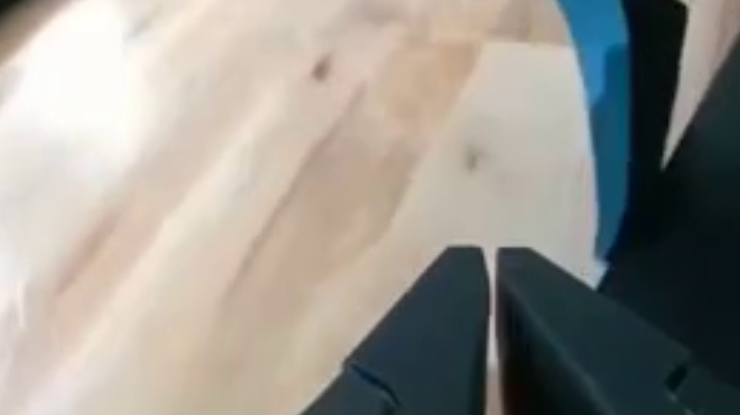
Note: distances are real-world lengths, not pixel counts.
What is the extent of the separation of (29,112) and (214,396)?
0.207 meters

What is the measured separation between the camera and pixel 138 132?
0.418 meters

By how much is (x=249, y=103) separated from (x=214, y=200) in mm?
64

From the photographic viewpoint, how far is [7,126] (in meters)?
0.434

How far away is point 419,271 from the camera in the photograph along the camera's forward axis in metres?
0.330

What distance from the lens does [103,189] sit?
391mm

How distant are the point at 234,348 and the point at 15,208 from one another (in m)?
0.133

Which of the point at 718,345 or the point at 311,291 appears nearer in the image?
the point at 718,345

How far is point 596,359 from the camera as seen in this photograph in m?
0.076

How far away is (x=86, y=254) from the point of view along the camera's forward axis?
0.363m

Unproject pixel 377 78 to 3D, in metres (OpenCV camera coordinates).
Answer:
(0.003, -0.060, 0.420)

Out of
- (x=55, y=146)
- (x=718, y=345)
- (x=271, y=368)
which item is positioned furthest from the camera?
(x=55, y=146)

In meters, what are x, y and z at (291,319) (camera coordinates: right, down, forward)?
(-0.027, 0.038, 0.322)

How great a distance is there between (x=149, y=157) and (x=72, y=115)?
0.059m

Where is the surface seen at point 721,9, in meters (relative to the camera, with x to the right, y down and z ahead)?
(0.163, -0.092, 0.417)

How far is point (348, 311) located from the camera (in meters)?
0.322

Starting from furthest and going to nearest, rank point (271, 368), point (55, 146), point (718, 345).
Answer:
1. point (55, 146)
2. point (271, 368)
3. point (718, 345)

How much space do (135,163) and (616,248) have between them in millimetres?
239

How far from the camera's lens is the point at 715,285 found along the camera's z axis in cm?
20.7

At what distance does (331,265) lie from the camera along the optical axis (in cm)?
33.8

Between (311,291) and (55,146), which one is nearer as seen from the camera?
(311,291)

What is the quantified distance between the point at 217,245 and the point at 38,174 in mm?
104

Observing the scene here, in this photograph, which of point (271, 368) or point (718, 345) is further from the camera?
point (271, 368)
